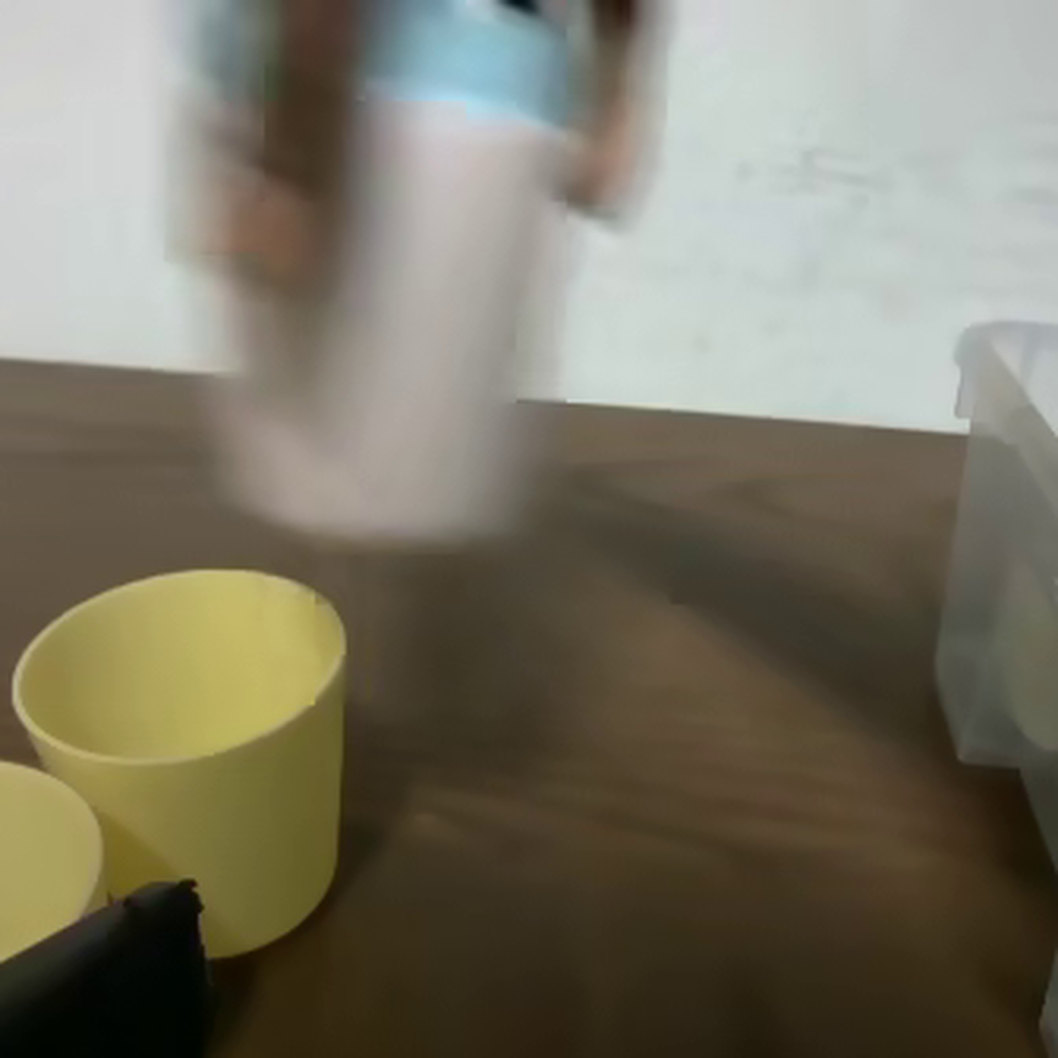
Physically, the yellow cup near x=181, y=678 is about 0.106 meters in length.
